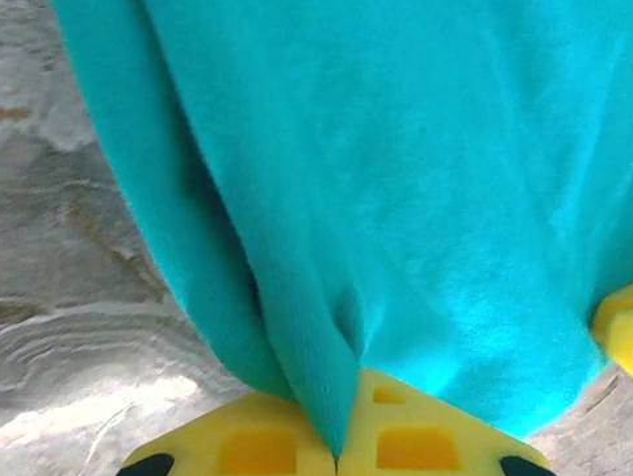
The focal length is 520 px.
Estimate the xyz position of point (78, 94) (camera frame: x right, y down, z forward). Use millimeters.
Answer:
(-43, -26, 93)

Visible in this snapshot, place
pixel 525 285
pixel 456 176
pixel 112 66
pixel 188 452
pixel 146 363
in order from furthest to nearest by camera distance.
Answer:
pixel 525 285
pixel 456 176
pixel 146 363
pixel 112 66
pixel 188 452

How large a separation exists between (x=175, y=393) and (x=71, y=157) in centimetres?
5.5

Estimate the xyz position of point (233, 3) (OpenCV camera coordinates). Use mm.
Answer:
(-16, -45, 97)

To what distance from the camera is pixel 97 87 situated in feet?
0.29

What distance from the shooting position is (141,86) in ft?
0.30

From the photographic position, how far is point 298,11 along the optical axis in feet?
0.35

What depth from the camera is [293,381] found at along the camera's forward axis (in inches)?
3.22

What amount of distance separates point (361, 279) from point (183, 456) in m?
0.07

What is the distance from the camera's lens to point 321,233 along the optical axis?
114 millimetres

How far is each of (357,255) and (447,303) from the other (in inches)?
1.40

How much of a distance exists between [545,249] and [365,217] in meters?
0.07

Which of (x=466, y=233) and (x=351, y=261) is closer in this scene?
(x=351, y=261)

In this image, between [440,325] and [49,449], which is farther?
[440,325]

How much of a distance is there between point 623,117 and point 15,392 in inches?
7.47

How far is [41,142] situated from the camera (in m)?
0.09

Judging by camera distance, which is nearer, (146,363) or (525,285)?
(146,363)

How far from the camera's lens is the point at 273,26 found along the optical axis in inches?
4.12

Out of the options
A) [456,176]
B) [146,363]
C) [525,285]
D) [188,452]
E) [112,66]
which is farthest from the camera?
[525,285]

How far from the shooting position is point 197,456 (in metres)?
0.07

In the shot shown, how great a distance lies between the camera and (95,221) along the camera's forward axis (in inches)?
3.91

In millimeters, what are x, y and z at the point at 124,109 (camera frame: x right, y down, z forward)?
(-35, -23, 92)

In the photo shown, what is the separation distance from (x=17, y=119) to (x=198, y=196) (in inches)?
1.32
